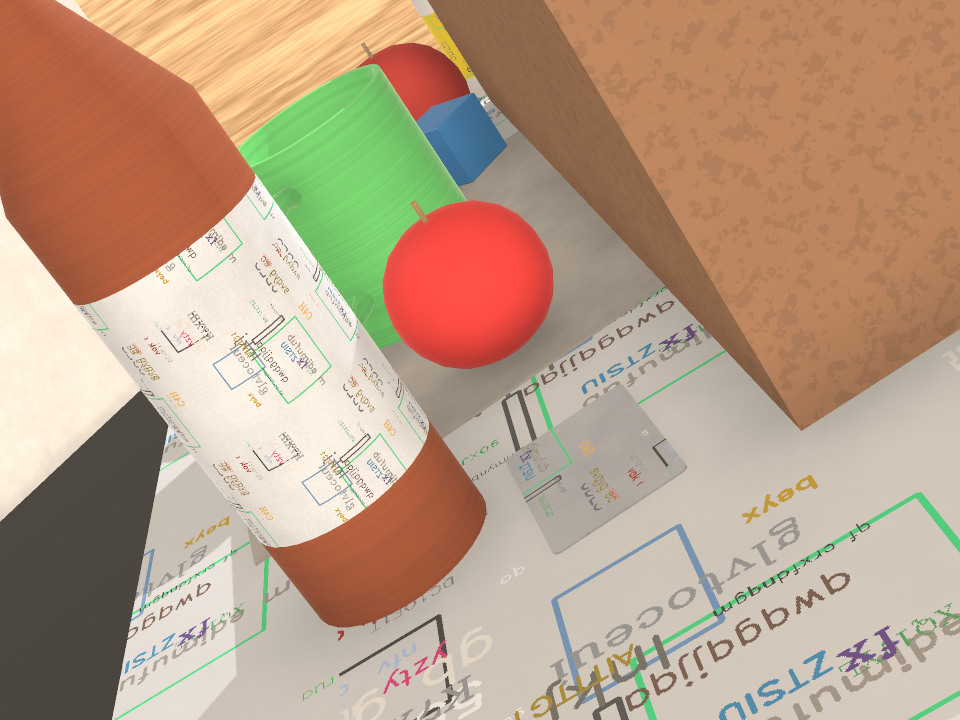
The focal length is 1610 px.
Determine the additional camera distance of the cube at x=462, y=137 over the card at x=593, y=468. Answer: 36.5 cm
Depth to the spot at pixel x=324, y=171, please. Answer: 75.4 cm
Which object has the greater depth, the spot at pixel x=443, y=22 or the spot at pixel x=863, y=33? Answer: The spot at pixel x=443, y=22
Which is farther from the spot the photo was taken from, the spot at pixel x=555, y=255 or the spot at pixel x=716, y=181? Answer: The spot at pixel x=555, y=255
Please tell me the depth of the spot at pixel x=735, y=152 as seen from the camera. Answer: 48.6 cm
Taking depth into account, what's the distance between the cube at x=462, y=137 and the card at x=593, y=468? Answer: 40.5 cm
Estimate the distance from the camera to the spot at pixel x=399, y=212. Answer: 76.9 cm
